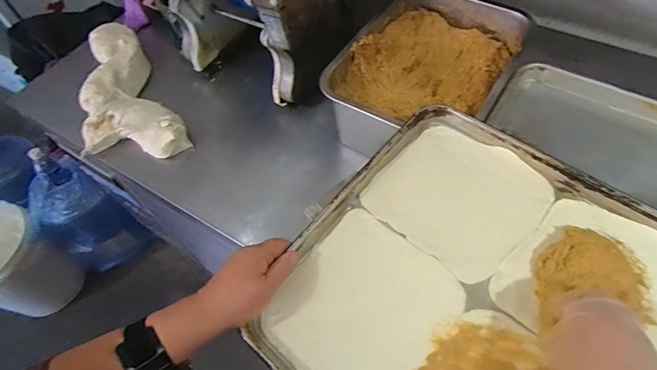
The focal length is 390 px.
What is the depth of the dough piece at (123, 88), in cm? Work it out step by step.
Edge pixels: (107, 23), (107, 148)
Physical size ~ 26.4 cm
Size in the image = 148 - 23 = 125 px
Distance from the camera = focal length * physical size / size in the image = 390 * 26.4 / 125 = 82.4 cm
